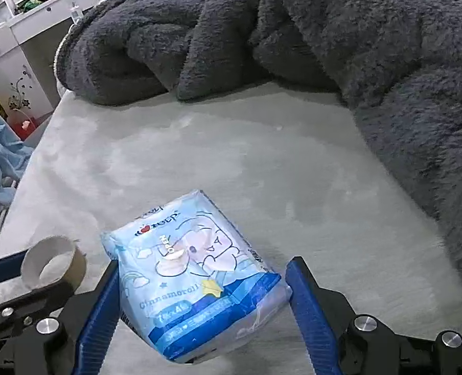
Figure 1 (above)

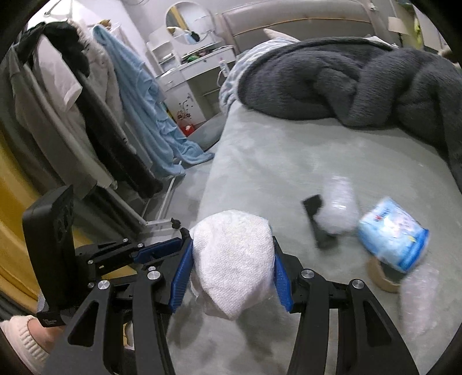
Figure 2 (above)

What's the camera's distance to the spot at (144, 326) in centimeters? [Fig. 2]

Its depth is about 4.3 centimeters.

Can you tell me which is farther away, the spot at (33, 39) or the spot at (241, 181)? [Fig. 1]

The spot at (33, 39).

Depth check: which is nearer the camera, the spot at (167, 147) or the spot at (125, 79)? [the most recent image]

The nearer one is the spot at (125, 79).

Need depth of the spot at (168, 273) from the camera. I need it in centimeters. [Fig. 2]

The depth is 7.7 centimeters.

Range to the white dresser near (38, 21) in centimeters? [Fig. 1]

Roughly 120.6 centimeters from the viewpoint.

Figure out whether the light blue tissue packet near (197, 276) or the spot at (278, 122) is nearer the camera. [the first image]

That would be the light blue tissue packet near (197, 276).

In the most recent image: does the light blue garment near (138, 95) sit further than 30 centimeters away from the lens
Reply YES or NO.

YES

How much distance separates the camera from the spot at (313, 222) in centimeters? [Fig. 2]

About 15.9 centimeters from the camera.

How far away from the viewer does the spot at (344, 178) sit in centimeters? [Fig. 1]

23.5 centimeters.

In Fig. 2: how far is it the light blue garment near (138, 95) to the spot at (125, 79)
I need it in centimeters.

About 13.0 centimeters, straight-line.

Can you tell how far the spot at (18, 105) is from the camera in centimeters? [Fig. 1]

Roughly 143.3 centimeters.

